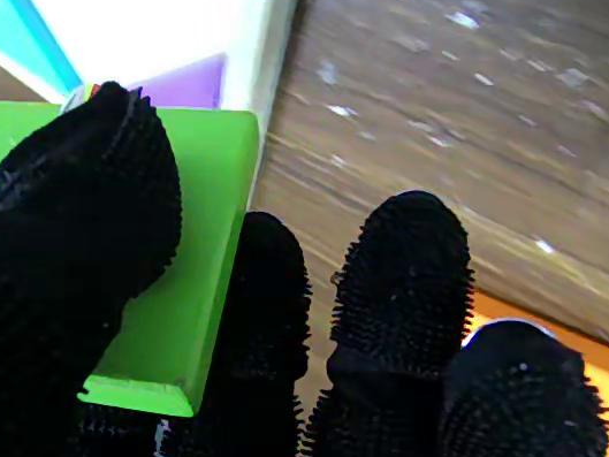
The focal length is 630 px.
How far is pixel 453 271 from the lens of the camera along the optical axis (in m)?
0.108

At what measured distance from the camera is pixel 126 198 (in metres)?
0.082

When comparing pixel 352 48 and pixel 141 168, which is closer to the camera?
pixel 141 168

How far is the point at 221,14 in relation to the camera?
168mm

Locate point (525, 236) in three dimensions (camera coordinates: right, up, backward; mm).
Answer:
(55, -3, -173)

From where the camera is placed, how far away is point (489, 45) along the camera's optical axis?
0.147 metres

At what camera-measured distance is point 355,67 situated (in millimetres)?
171

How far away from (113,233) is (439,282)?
54 millimetres

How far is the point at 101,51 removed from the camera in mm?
211

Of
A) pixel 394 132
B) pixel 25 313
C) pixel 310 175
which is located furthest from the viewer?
pixel 310 175

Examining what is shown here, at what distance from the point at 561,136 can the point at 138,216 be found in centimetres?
10.3

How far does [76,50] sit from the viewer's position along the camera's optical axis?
0.220m

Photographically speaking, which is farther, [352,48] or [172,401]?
[352,48]

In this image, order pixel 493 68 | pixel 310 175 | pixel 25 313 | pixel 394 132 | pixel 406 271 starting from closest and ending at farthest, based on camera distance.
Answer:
pixel 25 313 → pixel 406 271 → pixel 493 68 → pixel 394 132 → pixel 310 175

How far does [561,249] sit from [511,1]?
0.205ft

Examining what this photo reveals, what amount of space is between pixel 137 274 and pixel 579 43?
100 mm

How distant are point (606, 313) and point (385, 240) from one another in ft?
0.301

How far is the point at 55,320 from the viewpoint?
65mm

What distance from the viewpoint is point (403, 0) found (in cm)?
15.2

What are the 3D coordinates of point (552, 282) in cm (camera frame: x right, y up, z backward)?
(6.3, -1.5, -17.7)

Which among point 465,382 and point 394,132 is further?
point 394,132

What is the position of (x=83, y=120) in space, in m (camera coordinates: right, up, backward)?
(-0.031, 0.015, -0.085)

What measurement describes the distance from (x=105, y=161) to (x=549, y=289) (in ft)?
0.445
